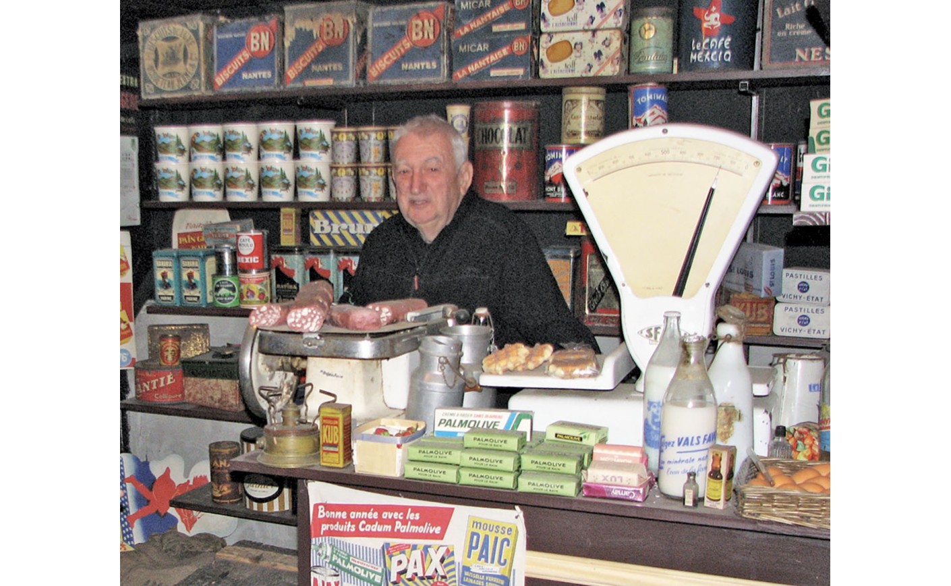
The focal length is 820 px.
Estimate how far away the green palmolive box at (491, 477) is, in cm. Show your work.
Edge pixels: (458, 475), (516, 481)
True size ≈ 9.4 cm
Size in pixels = √((516 − 458)² + (481 − 475)²) = 58 px
Depth = focal length × true size / size in pixels = 820 × 9.4 / 58 = 132.9 cm
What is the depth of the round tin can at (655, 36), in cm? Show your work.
Edge pixels: (653, 7), (650, 74)
True size ≈ 20.7 cm
Size in pixels = √((653 − 650)² + (74 − 7)²) = 67 px
Depth = focal length × true size / size in pixels = 820 × 20.7 / 67 = 253.3 cm
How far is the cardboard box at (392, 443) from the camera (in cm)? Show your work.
Edge pixels: (353, 433), (424, 433)
True size ≈ 12.0 cm
Size in pixels = 424 − 353 = 71 px
Depth = focal length × true size / size in pixels = 820 × 12.0 / 71 = 138.6 cm
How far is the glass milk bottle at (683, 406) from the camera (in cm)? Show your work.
Edge pixels: (690, 333), (680, 499)
True size ≈ 24.8 cm
Size in pixels = √((690 − 680)² + (499 − 333)²) = 166 px
Depth = focal length × true size / size in pixels = 820 × 24.8 / 166 = 122.5 cm
